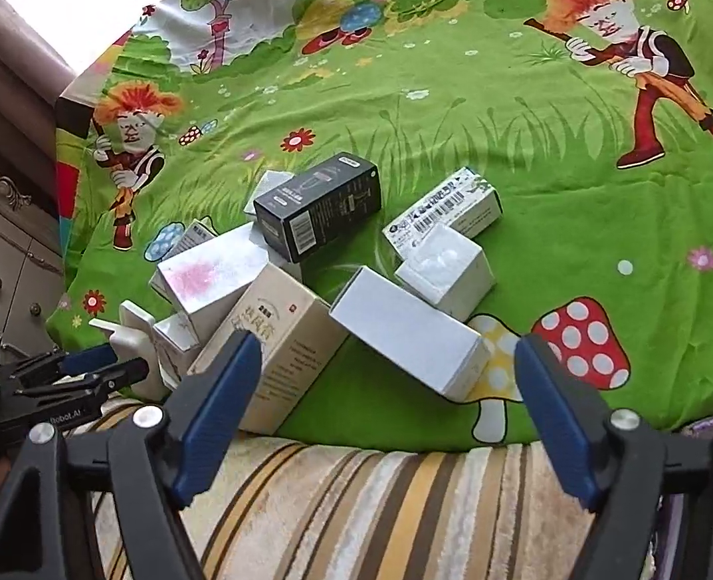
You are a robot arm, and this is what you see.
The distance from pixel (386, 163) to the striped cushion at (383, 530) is 26.3 cm.
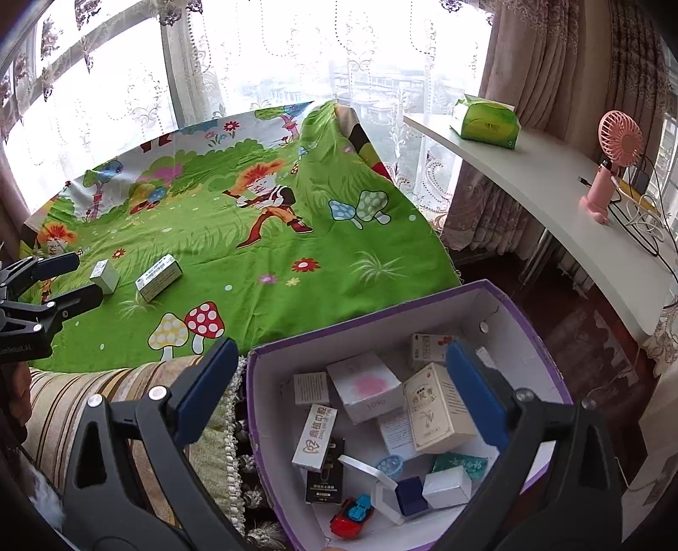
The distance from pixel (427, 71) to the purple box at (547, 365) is 76.8 cm.
